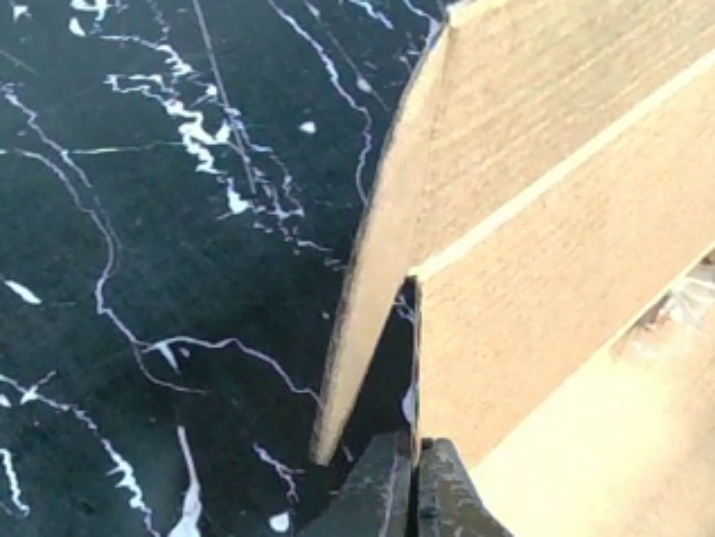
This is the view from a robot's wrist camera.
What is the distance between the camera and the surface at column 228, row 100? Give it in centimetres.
It's 28.7 cm away.

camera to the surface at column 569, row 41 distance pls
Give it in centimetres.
About 12.3 cm.

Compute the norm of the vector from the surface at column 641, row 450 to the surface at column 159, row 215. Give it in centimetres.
About 17.3 cm.

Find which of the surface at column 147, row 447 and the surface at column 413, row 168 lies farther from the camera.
The surface at column 147, row 447, it's more distant.

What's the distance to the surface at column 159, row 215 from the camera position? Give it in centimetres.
Its depth is about 26.8 cm.

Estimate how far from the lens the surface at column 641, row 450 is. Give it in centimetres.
The camera is 28.7 cm from the surface at column 641, row 450.

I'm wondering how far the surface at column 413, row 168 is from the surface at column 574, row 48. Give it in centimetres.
Somewhere around 3.2 cm.

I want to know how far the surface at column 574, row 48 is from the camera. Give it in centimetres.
Roughly 12.4 cm.

